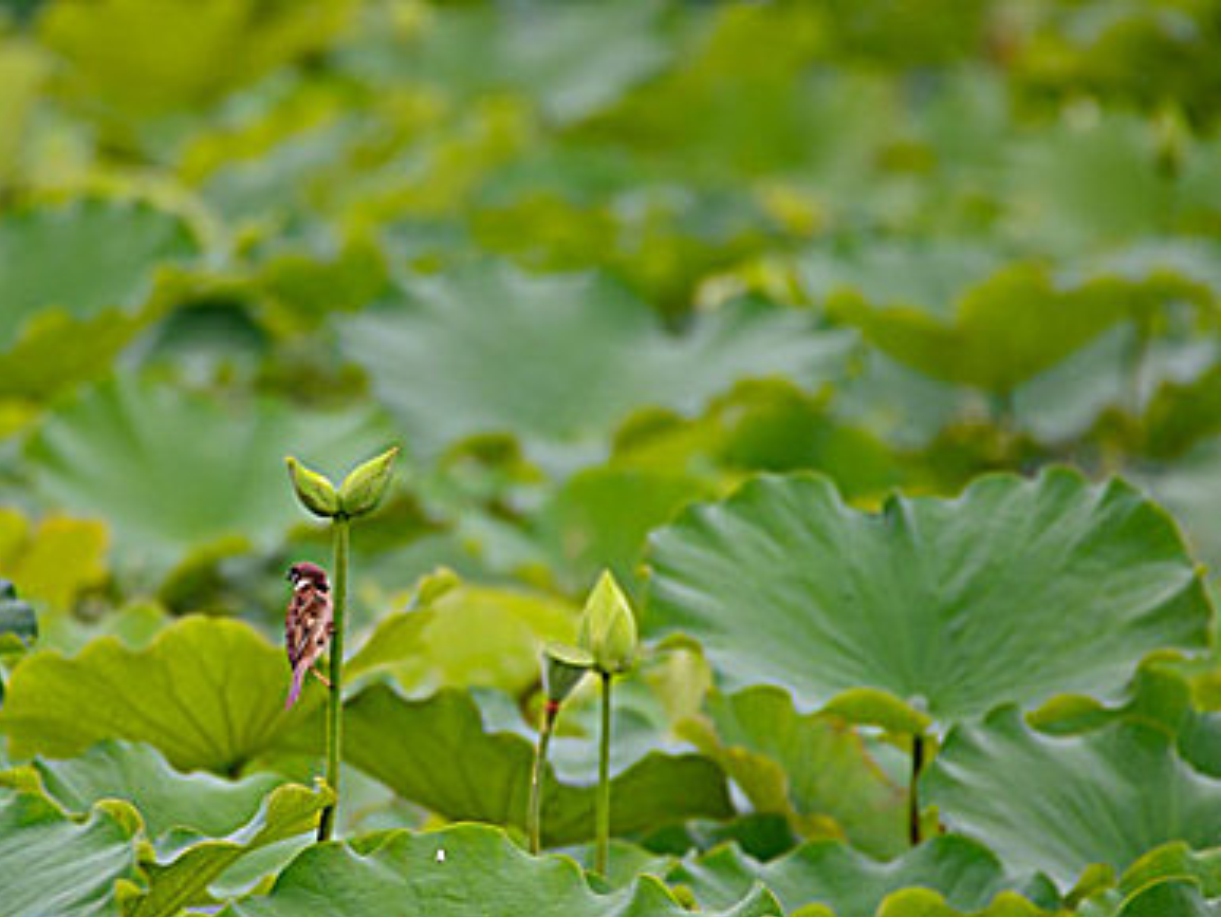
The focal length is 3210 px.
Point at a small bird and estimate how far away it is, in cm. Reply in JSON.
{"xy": [306, 623], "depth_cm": 289.1}
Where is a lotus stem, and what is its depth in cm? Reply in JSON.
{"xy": [334, 683], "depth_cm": 299.2}
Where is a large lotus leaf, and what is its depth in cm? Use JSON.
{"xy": [461, 909], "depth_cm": 284.9}
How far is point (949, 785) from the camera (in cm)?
335.6
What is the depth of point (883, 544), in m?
3.677
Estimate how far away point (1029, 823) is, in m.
3.354
